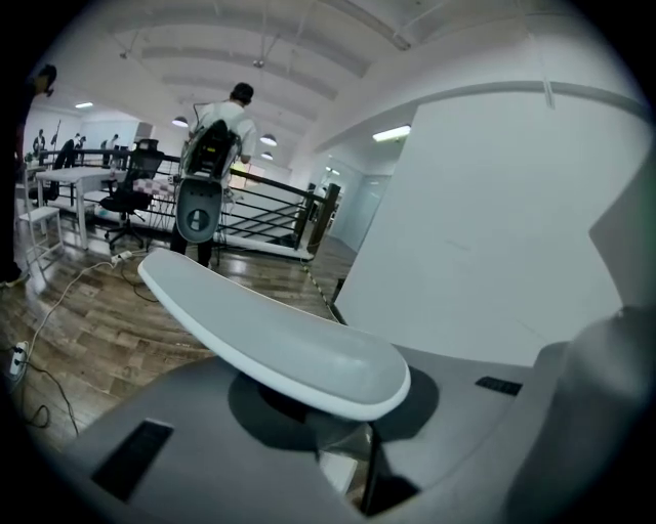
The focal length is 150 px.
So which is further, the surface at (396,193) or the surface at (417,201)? the surface at (396,193)
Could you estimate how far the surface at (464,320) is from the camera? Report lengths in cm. 54.5 centimetres
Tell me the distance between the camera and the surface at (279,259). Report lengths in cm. 212.8 centimetres
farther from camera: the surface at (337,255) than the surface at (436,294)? yes
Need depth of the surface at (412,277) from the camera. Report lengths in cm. 84.4 centimetres
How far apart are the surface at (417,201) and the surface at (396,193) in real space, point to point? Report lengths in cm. 21.5 centimetres
